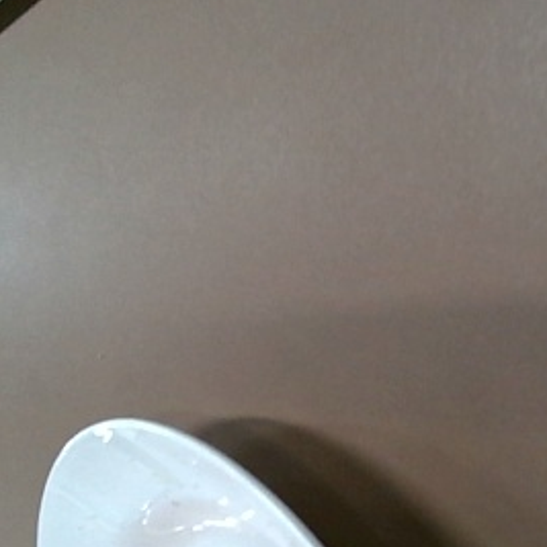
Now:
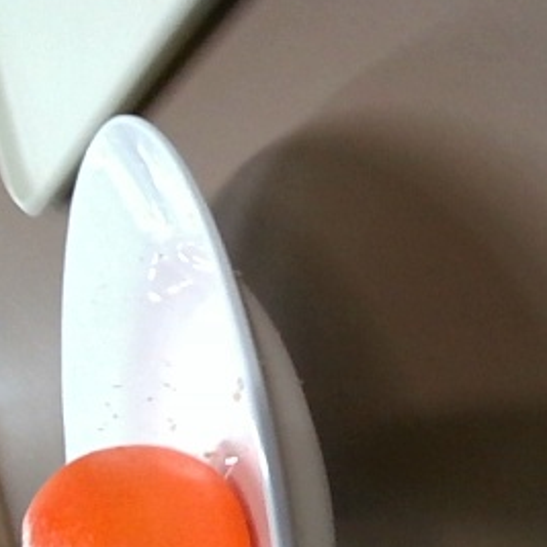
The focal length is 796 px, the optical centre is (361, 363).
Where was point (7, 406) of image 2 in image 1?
out of view
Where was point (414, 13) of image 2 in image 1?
out of view
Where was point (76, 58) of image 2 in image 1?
out of view
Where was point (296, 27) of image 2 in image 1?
out of view
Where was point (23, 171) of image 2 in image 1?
out of view
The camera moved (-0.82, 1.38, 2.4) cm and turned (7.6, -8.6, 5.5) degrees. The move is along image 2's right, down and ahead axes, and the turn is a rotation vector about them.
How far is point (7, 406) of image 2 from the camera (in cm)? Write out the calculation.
In image 1: out of view, so can't triangulate
Estimated depth ≈ 55.2 cm
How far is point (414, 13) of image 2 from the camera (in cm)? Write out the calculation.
In image 1: out of view, so can't triangulate
Estimated depth ≈ 19.2 cm
